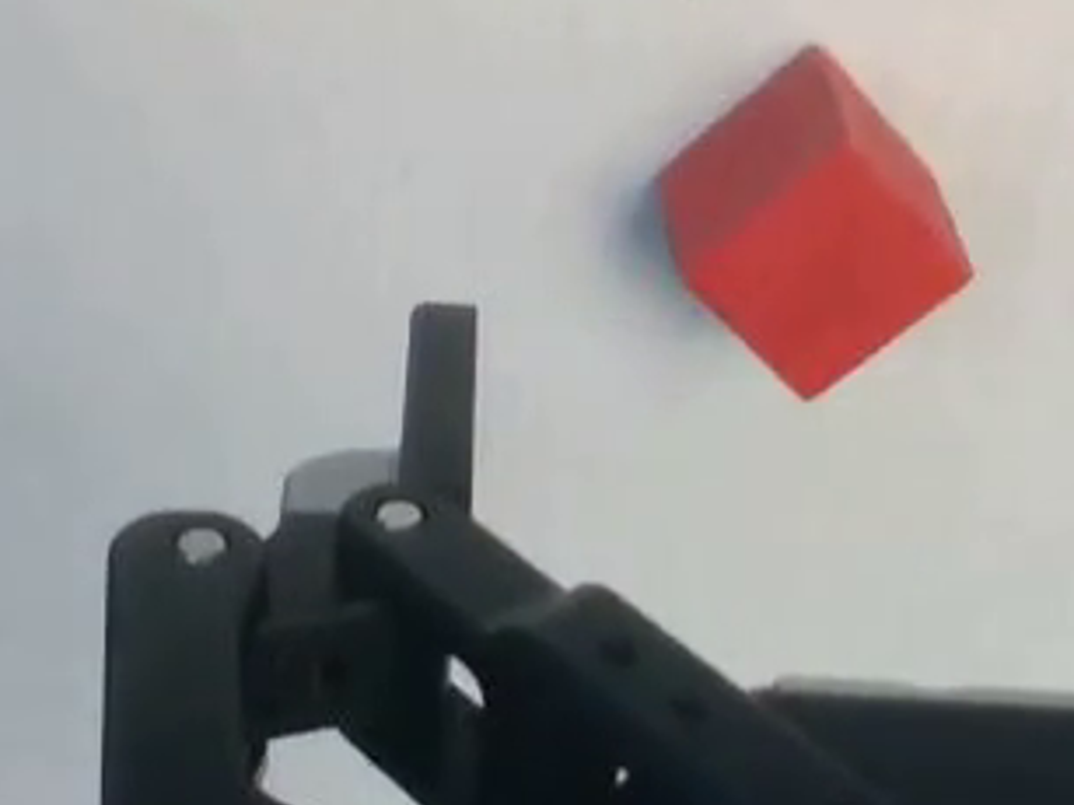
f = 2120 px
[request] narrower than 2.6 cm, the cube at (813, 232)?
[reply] Nope
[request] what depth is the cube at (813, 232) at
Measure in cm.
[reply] 47.7 cm
